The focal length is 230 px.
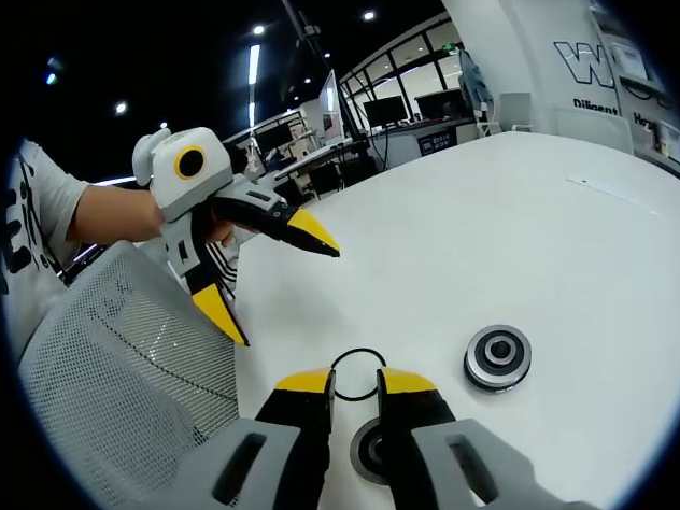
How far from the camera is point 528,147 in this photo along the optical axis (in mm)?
443

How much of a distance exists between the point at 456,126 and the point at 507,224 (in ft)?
7.220

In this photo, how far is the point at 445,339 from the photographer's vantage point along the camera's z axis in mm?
142

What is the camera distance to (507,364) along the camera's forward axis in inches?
3.50

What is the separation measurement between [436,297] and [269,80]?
4.594 meters

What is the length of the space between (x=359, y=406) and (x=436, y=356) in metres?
0.061

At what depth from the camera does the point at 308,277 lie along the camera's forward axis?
11.21 inches

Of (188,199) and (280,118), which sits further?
(280,118)

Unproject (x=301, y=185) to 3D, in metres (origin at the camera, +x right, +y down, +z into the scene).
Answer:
(-0.609, -1.103, 3.480)

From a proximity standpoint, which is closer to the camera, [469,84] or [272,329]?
[272,329]

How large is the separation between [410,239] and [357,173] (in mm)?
2309

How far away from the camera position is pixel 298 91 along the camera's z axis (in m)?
3.911

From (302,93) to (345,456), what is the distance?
212.84 inches

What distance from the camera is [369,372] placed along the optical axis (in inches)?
5.70

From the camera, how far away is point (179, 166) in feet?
0.448

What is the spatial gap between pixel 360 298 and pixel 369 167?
2231mm

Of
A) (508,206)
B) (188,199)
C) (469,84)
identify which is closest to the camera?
(188,199)

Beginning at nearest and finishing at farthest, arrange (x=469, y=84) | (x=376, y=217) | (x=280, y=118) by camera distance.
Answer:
(x=376, y=217)
(x=469, y=84)
(x=280, y=118)

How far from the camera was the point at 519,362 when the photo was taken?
8.7 cm

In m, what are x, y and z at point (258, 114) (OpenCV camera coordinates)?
(-1.811, -3.104, 4.123)

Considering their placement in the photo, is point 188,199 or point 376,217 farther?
point 376,217

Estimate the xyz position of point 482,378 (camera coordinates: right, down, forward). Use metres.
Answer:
(0.077, 0.066, 0.093)

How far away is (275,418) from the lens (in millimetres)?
65
